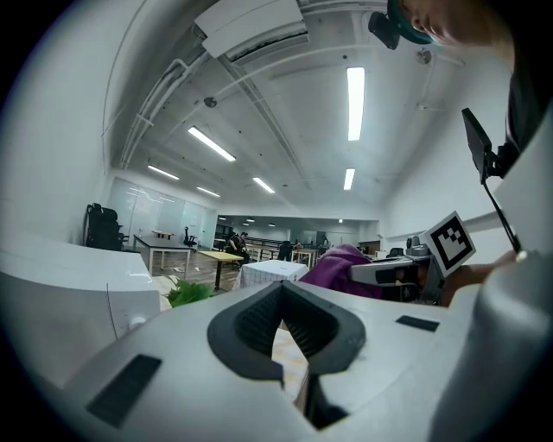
[request] What's the z-distance of pixel 187,254 from the camera, in metres? Answer in JSON.
[reply] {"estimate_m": 2.09}
[request] What is the distance between pixel 336,116 and pixel 280,299, measured point to point, in metres? Answer in JSON.
[reply] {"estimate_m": 2.92}
[request] If you stretched a string from pixel 231,260 straight to pixel 298,168, how long would it be, in metres? Answer in JSON.
[reply] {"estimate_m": 3.19}
[request] camera to pixel 325,102 distance pls
Use metres. Answer in JSON.
[reply] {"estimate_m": 1.73}
[request] Is the camera closer to pixel 231,260 than to pixel 298,168? Answer in JSON.
[reply] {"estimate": true}
[request] How far is pixel 168,138 to pixel 187,254, in metres? Answer in JSON.
[reply] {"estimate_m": 3.65}
[request] Is the separation between pixel 280,299 and the camera under 0.13 metres? Answer in JSON.
[reply] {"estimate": true}
[request] depth from camera for pixel 336,116
Use metres. Answer in JSON.
[reply] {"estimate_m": 1.96}
